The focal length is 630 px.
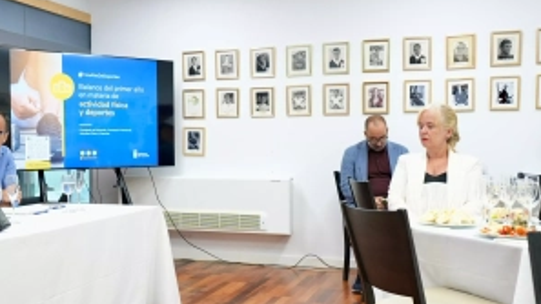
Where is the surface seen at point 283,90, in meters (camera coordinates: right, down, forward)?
(0.11, -0.60, 6.21)

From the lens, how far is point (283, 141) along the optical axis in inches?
245

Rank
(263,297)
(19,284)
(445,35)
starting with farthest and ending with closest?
(445,35) > (263,297) > (19,284)

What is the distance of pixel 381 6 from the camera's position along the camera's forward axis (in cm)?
591

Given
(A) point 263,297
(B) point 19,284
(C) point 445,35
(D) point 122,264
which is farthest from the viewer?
(C) point 445,35

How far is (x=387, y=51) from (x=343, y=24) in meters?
0.49

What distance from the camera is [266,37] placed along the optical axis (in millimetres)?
6257

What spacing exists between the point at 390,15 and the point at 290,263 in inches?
99.8

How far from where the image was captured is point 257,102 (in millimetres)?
6283

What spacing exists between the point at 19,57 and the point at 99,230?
8.90ft

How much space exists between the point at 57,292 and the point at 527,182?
218 centimetres

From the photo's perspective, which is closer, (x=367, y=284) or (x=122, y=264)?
(x=367, y=284)

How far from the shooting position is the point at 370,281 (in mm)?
2678

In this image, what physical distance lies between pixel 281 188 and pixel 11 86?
2622 mm

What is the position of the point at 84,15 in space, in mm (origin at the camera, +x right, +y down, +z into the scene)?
(-2002, -1462, 6660)

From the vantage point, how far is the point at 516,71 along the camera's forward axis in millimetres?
5564

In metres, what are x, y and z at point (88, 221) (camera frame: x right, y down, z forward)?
(-0.93, 0.35, 3.10)

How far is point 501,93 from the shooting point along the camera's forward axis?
5.61 meters

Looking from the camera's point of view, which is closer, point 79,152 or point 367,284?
point 367,284

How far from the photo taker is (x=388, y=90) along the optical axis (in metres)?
5.90

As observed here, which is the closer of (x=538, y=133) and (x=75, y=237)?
(x=75, y=237)

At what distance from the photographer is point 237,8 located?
6320mm

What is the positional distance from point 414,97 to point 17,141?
11.6 feet
